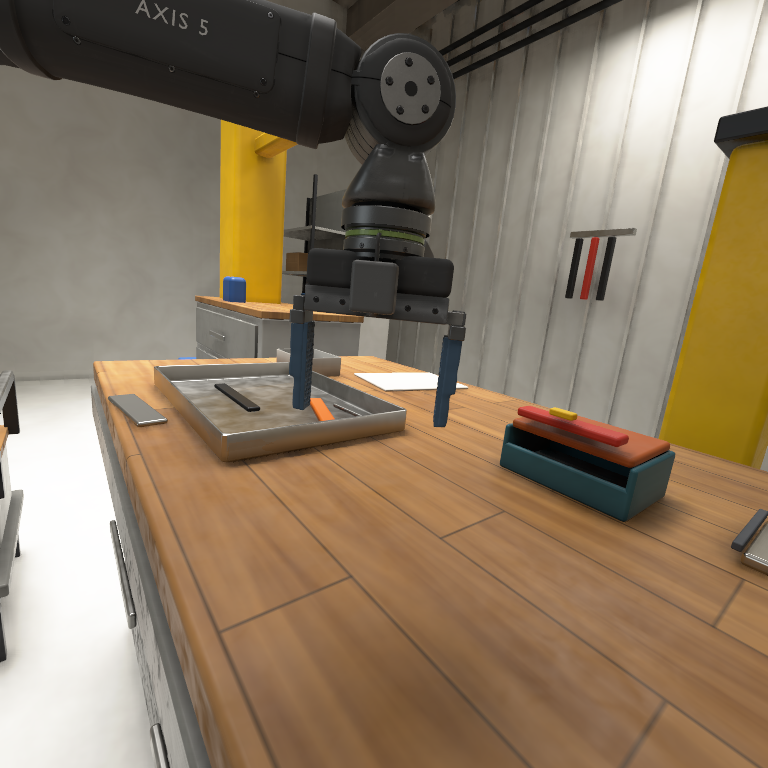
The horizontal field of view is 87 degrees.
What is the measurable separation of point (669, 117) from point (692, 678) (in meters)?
3.90

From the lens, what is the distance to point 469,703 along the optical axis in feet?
0.88

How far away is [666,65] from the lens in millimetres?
2942

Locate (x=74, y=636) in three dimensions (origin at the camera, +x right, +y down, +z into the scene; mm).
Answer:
(-962, 785, 1247)

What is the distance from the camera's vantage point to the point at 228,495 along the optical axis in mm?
500

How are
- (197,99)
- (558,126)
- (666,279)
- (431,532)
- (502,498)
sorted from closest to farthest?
(197,99) < (431,532) < (502,498) < (666,279) < (558,126)

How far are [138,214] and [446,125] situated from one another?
4.86m

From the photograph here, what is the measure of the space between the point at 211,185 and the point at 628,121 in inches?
159.62

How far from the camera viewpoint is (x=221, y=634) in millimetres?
303

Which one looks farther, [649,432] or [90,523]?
[649,432]

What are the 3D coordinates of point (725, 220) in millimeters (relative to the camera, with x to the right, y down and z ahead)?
(1150, -551, 1351)

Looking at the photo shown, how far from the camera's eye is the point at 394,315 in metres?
0.30

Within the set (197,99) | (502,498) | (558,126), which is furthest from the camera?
(558,126)

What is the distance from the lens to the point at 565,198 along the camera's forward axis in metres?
3.58

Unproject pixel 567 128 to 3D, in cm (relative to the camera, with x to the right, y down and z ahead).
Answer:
(161.5, -224.9, 353.1)

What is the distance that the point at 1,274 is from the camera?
141.47 inches

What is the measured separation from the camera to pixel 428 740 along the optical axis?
244 mm

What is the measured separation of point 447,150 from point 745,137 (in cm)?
386.2

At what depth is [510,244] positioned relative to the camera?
4043 millimetres

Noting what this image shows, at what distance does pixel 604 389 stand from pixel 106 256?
488.5 centimetres

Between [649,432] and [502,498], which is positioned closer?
[502,498]

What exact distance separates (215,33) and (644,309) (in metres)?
3.63

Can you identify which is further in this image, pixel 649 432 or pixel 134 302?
pixel 134 302
